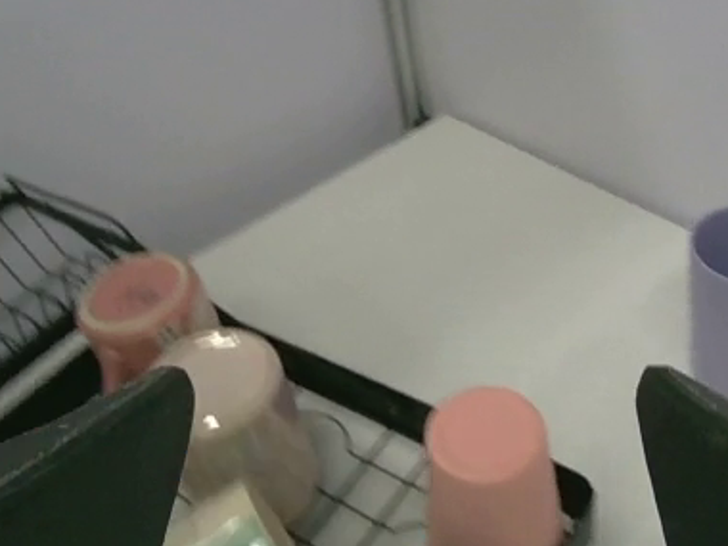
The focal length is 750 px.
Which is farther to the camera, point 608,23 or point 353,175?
point 353,175

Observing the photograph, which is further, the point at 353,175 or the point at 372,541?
the point at 353,175

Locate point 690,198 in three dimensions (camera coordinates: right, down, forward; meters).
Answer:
(0.302, -0.069, 0.670)

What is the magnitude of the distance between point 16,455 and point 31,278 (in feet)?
2.29

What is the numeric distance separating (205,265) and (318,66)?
0.857 ft

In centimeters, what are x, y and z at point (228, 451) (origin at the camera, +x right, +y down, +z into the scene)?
(-7.8, 10.3, 44.2)

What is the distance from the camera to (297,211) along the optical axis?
0.81m

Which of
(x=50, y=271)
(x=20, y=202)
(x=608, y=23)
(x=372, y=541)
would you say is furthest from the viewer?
(x=50, y=271)

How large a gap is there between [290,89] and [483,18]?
22.5cm

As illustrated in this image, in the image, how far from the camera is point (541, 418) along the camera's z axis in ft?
1.23

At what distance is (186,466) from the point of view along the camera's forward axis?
0.45 m

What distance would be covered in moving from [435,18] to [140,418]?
788mm

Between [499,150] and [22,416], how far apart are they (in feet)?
1.77

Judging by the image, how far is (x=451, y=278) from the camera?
2.270 ft

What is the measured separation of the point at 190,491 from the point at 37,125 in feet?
1.33

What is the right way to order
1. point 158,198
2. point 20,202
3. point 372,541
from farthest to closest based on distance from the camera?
point 158,198 → point 20,202 → point 372,541

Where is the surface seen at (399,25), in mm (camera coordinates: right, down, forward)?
(42, -287, 873)

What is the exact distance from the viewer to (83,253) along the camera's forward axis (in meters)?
0.76

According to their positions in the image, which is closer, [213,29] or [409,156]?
[213,29]

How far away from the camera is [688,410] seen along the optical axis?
4.75 inches

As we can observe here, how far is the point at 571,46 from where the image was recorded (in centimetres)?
69.5

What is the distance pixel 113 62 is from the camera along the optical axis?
2.359 ft

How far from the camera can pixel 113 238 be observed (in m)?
0.61
